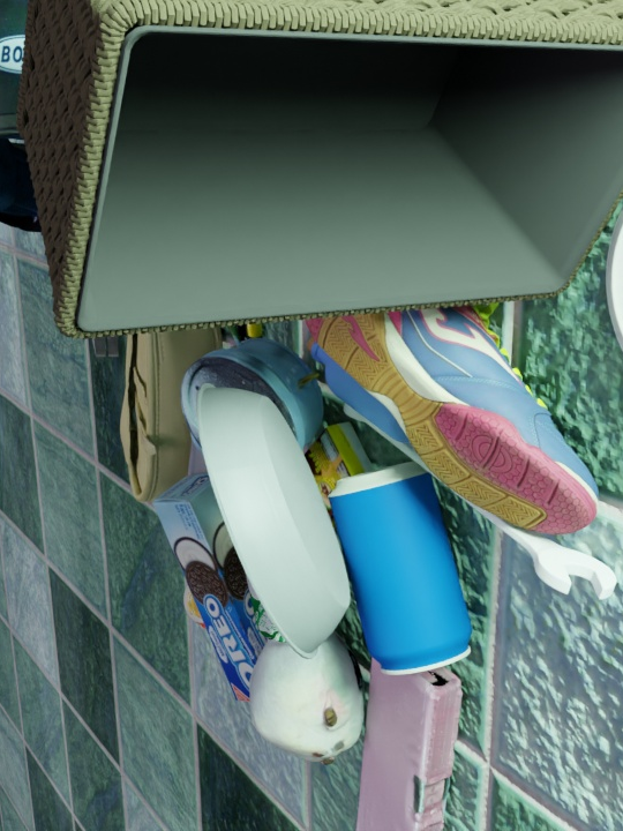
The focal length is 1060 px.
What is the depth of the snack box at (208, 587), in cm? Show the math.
Endpoints: (162, 493), (247, 701)
Physical span: about 21.4 cm
Apparent span = sqrt((247 - 162)^2 + (701 - 493)^2) = 225 px
Distance from the camera = focal length * physical span / apparent span = 1060 * 21.4 / 225 = 100.8 cm
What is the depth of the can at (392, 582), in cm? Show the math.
Endpoints: (375, 470), (428, 671)
Physical span: about 15.5 cm
Apparent span = sqrt((428 - 375)^2 + (671 - 470)^2) = 208 px
Distance from the camera = focal length * physical span / apparent span = 1060 * 15.5 / 208 = 79.0 cm
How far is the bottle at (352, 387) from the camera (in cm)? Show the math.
Endpoints: (310, 355), (408, 439)
Physical span: about 9.9 cm
Apparent span = sqrt((408 - 310)^2 + (439 - 355)^2) = 129 px
Distance from the camera = focal length * physical span / apparent span = 1060 * 9.9 / 129 = 81.3 cm
